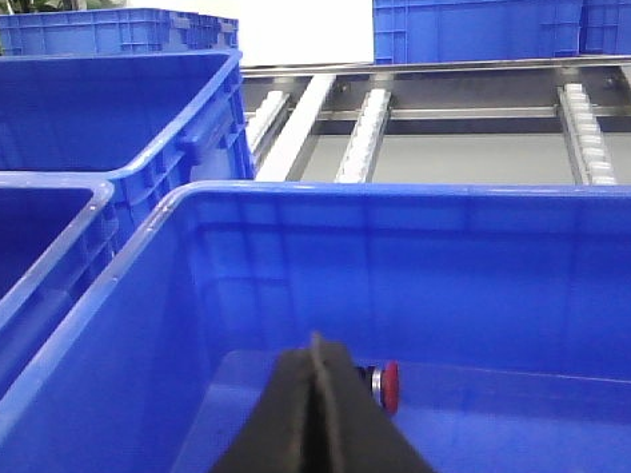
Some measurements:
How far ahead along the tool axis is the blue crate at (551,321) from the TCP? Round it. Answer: approx. 13 inches
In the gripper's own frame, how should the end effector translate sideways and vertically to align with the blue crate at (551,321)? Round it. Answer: right by 7 inches, then down by 7 inches
